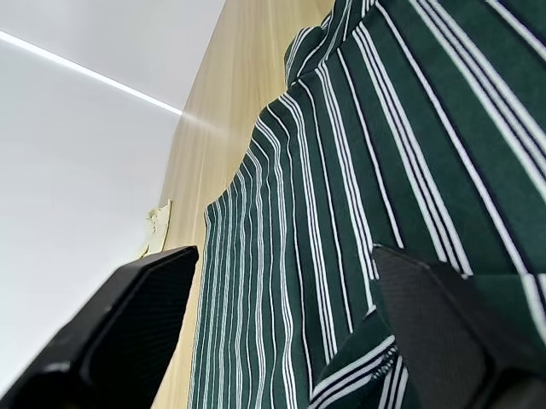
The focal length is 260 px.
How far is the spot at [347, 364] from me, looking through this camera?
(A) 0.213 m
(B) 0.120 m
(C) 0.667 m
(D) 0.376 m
B
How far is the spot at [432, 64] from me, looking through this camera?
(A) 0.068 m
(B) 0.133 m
B
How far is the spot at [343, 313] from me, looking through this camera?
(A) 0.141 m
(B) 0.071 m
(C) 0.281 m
A
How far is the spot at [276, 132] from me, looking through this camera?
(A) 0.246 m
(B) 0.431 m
A
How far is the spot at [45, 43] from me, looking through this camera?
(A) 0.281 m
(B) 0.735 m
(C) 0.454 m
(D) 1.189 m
B
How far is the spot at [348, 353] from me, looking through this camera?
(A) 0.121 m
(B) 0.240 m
A
